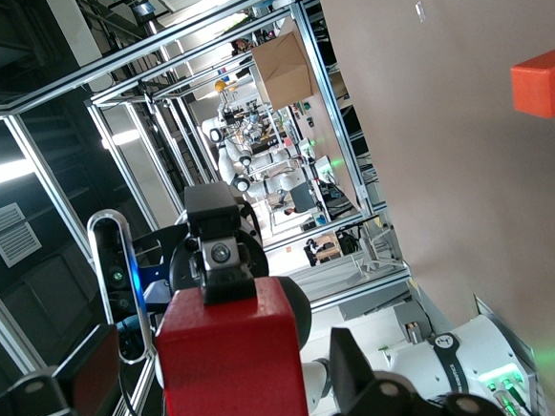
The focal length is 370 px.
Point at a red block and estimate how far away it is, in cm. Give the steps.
Location: (228, 356)
Edge pixels: (163, 370), (298, 350)
Span in the image = √((298 − 163)² + (370 − 350)²) = 136 px
Real span ≈ 4.8 cm
Depth = focal length × real span ÷ span in the image = 370 × 4.8 ÷ 136 = 13.1 cm
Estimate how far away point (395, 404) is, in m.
0.099
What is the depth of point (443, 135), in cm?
71.3
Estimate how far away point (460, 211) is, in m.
0.772
